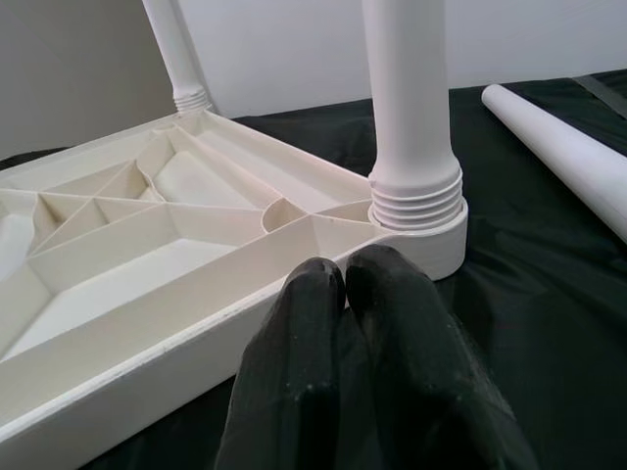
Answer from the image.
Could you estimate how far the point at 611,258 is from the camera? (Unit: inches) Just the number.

8.0

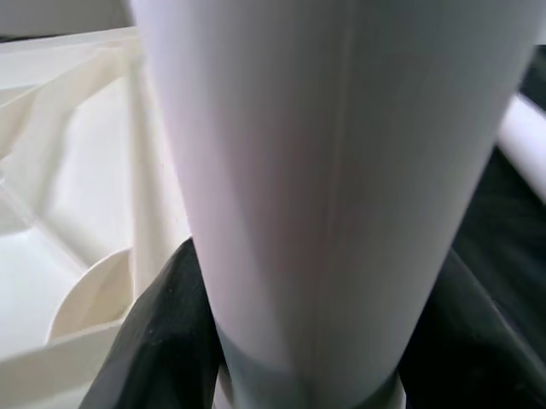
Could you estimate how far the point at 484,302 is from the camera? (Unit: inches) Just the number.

2.4

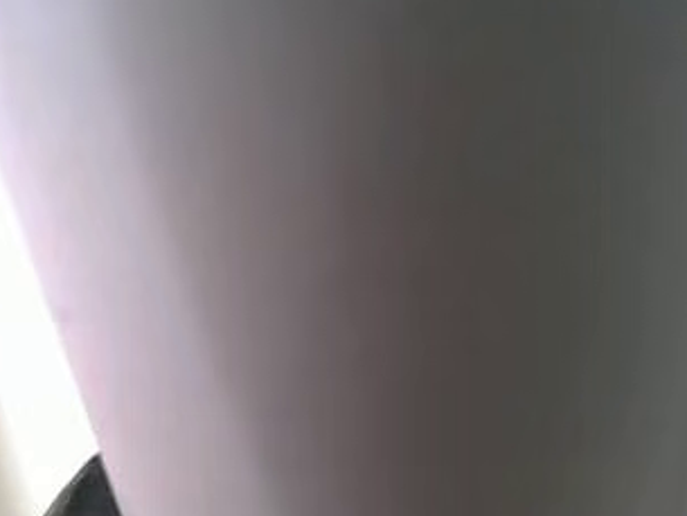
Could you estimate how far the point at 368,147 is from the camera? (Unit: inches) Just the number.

1.9

